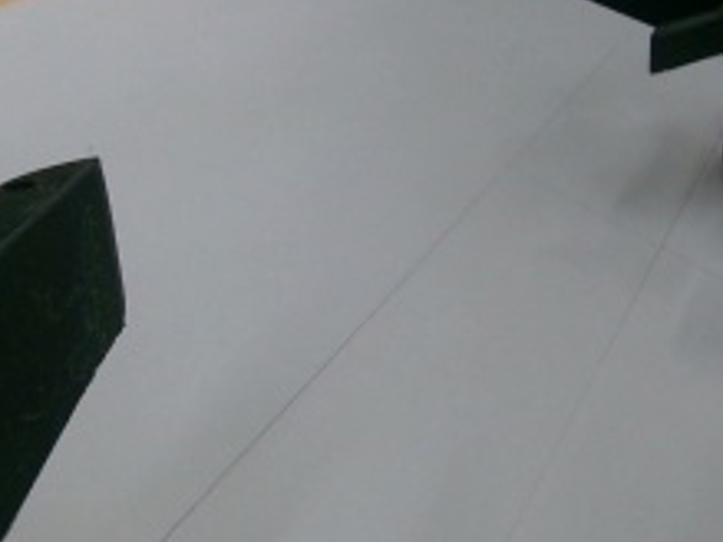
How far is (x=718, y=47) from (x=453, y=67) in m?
0.159

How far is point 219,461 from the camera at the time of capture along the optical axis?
24.5 cm

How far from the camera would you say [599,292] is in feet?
1.096

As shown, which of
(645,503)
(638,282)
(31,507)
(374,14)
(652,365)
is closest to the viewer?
(31,507)

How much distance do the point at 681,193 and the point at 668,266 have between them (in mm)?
69

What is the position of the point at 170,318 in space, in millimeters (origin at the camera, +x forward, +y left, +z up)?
(283, 75, -19)

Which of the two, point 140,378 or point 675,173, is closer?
point 140,378

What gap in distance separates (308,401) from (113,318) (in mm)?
179

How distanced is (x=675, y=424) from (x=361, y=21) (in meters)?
0.329

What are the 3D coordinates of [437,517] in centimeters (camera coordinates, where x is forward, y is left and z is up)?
(24.4, -2.6, -8.3)

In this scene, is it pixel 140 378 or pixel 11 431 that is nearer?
pixel 11 431

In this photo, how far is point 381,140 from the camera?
15.33 inches

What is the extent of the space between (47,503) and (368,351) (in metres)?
0.124

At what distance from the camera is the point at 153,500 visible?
232 mm

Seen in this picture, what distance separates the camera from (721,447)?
0.282 meters

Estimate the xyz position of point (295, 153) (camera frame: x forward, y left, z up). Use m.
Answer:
(0.369, 0.034, 0.061)

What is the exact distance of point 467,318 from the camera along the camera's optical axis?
309mm

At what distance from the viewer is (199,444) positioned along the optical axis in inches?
9.77

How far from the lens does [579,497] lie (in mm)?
257

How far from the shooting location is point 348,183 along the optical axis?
35.9 cm

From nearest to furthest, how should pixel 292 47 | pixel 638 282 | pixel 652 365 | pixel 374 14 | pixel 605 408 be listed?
pixel 605 408
pixel 652 365
pixel 638 282
pixel 292 47
pixel 374 14

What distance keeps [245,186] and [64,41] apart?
15.5 centimetres
